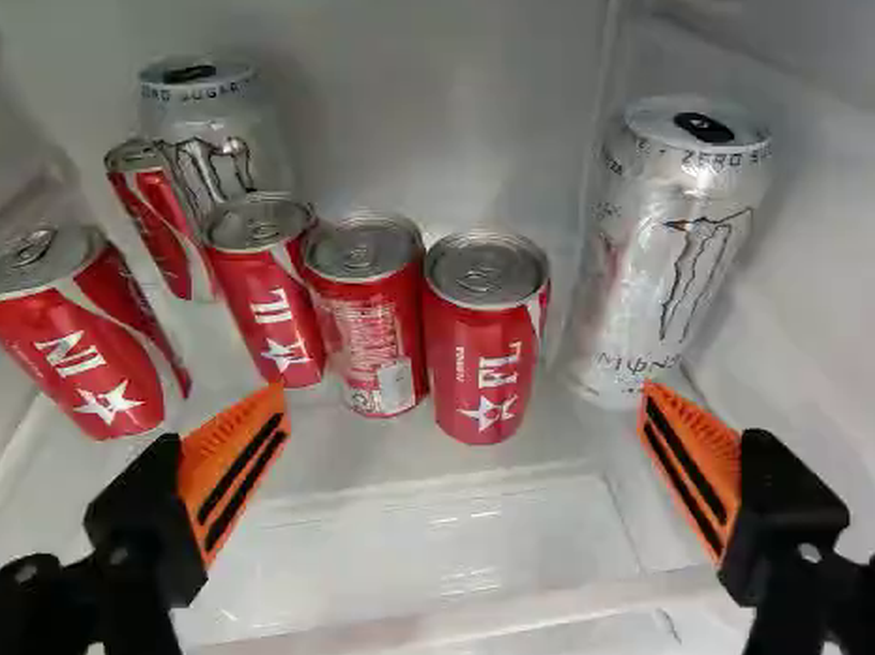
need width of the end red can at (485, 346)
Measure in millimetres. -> 53mm
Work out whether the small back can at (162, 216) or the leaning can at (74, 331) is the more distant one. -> the small back can
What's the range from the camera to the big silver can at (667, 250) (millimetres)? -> 182mm
